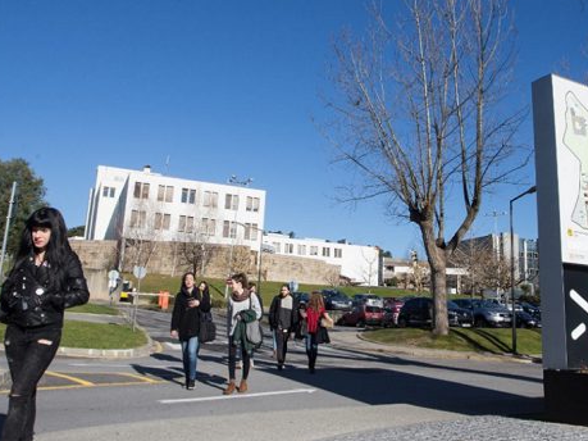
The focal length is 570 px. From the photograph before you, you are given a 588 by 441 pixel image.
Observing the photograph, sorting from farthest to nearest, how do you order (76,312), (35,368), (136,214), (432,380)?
1. (136,214)
2. (76,312)
3. (432,380)
4. (35,368)

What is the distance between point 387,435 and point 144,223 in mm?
65849

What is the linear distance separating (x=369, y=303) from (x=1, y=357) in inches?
992

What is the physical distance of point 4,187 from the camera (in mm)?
50959

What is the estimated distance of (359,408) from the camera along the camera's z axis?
7.91 metres

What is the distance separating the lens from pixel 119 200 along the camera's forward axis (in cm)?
7835

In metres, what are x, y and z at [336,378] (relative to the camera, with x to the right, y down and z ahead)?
(0.86, 3.25, 11.55)

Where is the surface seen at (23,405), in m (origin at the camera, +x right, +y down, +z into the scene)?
(-1.86, 1.28, 3.78)

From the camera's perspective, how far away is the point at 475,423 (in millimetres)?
6693

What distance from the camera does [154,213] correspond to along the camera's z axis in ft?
231

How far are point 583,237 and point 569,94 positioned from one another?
202 centimetres

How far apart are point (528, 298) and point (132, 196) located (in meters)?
49.5

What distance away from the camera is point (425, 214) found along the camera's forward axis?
22.0 metres

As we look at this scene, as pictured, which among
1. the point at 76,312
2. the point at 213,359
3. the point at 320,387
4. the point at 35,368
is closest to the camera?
the point at 35,368

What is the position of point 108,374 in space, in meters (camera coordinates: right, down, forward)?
(-3.46, 2.87, 10.30)

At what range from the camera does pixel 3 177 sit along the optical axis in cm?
5113

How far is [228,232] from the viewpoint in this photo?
76.0 m

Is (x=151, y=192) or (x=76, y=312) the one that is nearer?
(x=76, y=312)

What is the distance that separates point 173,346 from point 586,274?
1304 centimetres

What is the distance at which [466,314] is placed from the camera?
34511mm

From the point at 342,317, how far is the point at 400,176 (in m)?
15.9

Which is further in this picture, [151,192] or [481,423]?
[151,192]
